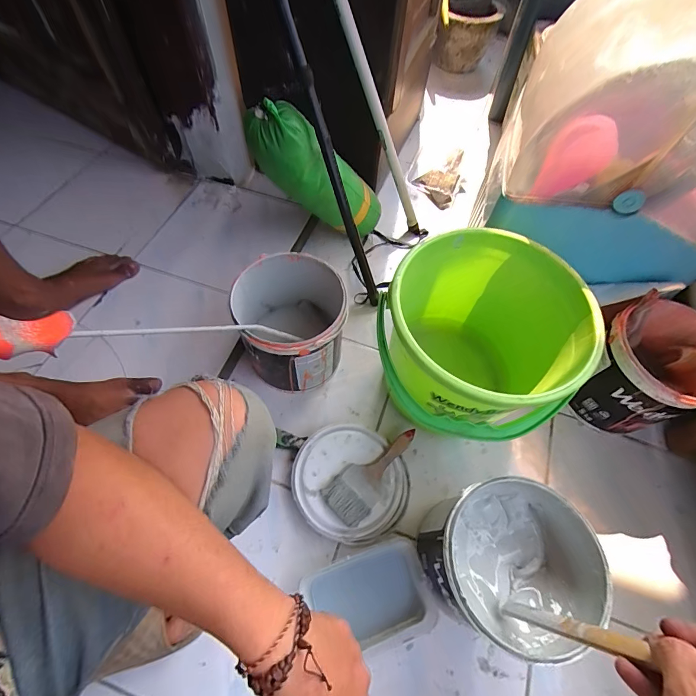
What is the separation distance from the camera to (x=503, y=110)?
4.081 ft

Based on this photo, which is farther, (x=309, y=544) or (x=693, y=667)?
(x=309, y=544)

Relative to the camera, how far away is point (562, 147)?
560 mm

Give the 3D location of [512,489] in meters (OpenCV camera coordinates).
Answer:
(0.216, 0.186, 0.477)

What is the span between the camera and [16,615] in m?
0.272

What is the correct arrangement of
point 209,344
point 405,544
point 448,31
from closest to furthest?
1. point 405,544
2. point 209,344
3. point 448,31

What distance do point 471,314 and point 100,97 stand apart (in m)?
0.956

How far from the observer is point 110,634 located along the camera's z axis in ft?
0.999

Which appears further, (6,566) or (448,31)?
(448,31)

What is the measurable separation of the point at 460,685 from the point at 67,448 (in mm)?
565

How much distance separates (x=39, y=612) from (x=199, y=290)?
0.591m

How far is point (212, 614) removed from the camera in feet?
0.778

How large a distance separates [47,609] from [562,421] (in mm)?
756

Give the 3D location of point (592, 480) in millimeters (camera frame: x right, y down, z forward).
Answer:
(432, 235, 643)

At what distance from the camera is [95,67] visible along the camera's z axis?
2.407 feet

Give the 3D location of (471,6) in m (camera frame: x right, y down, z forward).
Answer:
(0.463, -1.280, 1.364)

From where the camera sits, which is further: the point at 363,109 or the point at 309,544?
the point at 363,109

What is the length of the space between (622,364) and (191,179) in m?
1.025

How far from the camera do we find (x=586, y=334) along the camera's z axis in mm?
496

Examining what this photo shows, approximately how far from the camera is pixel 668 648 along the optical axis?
22.7 cm

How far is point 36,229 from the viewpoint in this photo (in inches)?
32.81

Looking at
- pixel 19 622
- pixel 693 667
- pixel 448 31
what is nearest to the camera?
pixel 693 667

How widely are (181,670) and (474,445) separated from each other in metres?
0.541
